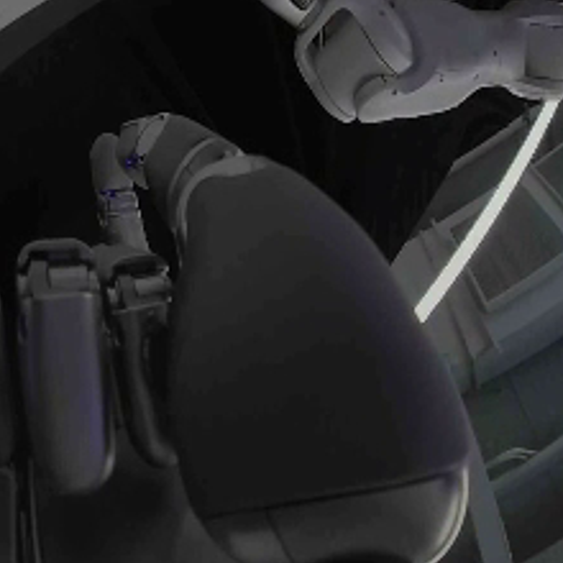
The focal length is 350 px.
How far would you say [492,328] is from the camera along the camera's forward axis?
2065 millimetres

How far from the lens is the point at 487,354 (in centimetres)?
207.4

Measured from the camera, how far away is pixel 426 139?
4.196 ft

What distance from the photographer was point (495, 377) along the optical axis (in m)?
2.254

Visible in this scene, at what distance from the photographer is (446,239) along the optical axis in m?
2.545

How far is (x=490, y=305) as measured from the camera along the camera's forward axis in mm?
2086
